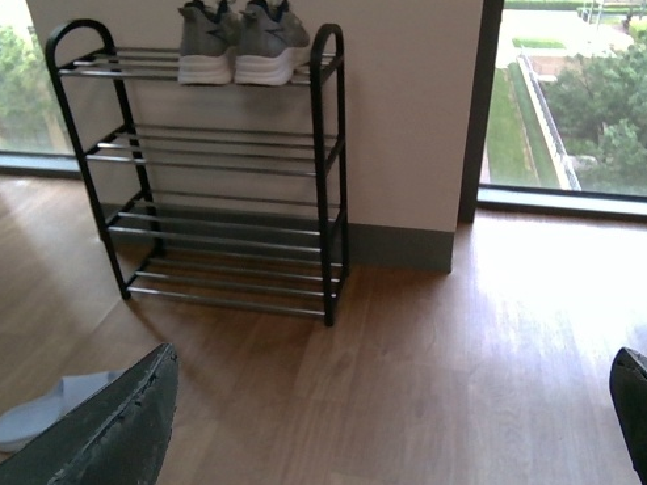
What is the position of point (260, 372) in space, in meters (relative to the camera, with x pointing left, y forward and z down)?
(0.122, 1.032, 0.256)

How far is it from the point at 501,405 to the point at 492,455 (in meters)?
0.11

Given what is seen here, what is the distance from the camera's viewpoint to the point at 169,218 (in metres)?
1.29

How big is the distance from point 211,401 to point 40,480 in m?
0.96

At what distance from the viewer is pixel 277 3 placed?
931 millimetres

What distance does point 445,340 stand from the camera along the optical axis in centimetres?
107.9

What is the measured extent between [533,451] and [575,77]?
925 millimetres

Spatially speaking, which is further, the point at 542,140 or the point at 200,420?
the point at 542,140

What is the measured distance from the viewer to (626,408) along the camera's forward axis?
3.62 inches

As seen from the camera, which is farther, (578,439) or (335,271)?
(335,271)

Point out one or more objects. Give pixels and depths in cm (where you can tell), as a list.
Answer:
- sandal [43, 407]
- rack [326, 173]: 96.6 cm
- sneakers [238, 39]: 86.1 cm

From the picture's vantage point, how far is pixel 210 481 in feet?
2.76

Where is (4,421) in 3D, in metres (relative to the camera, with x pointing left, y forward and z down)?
(0.579, 0.974, 0.326)

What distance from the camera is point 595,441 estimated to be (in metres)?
0.86

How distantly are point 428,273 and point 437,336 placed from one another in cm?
22.5

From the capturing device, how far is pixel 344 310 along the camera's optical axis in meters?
1.17

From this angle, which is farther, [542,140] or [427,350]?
[542,140]

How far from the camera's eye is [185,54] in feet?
2.85
